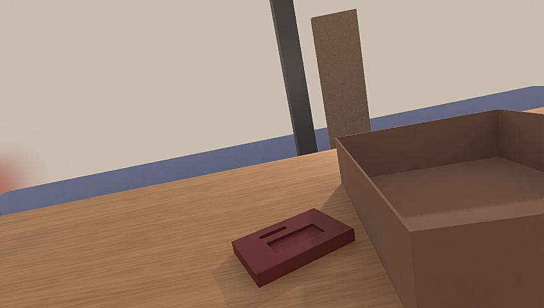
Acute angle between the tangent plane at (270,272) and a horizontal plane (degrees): 89
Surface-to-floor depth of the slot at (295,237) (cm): 0.3
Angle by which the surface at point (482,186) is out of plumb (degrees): 90
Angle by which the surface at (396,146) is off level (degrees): 90
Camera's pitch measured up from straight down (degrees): 78
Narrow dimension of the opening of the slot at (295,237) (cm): 2.0
